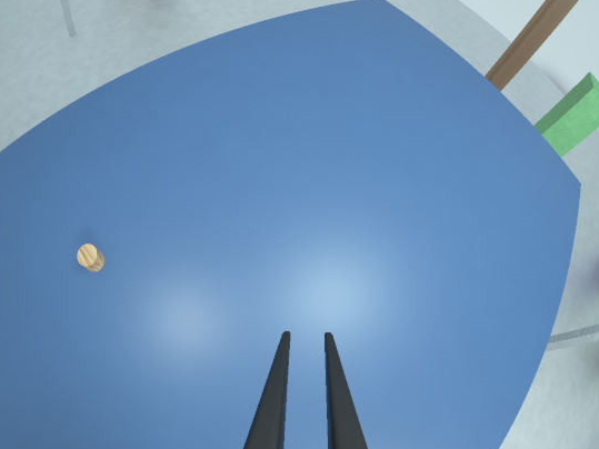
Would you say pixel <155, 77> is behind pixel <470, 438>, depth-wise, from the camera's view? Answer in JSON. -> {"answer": true}
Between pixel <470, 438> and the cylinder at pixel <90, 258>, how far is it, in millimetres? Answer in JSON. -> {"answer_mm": 543}
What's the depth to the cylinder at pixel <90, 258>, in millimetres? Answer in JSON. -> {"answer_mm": 293}
